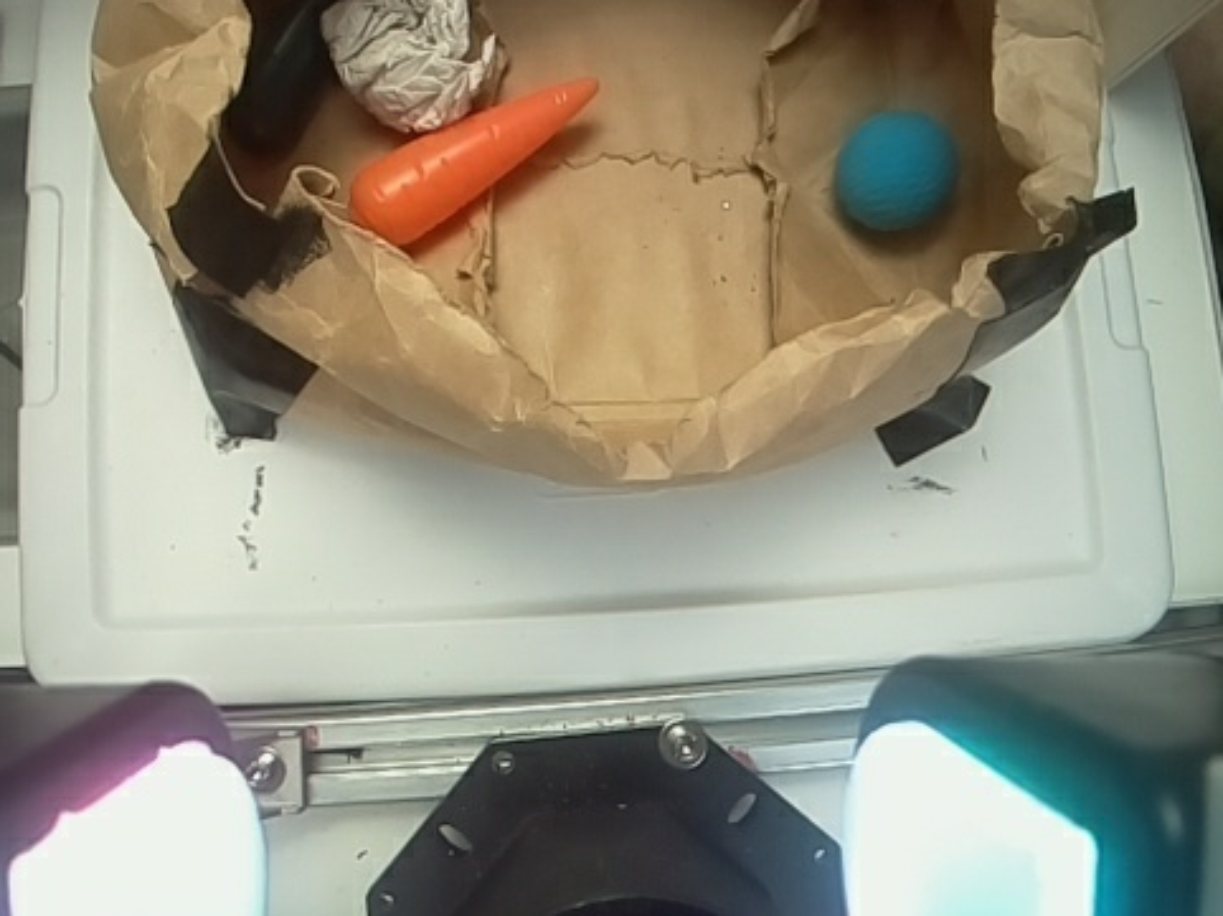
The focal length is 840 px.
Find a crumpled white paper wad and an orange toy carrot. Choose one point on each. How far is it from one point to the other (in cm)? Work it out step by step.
Crumpled white paper wad: at (414, 44), depth ≈ 28.0 cm
Orange toy carrot: at (478, 158), depth ≈ 28.8 cm
Gap in the image plane ≈ 4.3 cm
Depth gap = 28.8 - 28.0 = 0.8 cm
Straight-line distance = sqrt(gap in the image plane^2 + depth gap^2) = sqrt(4.3^2 + 0.8^2) = 4.4 cm
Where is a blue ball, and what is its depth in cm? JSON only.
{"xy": [899, 168], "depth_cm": 27.2}
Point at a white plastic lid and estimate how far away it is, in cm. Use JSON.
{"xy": [582, 562], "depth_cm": 29.4}
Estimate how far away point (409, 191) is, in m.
0.288
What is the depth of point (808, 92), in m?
0.303
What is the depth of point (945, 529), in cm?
29.4
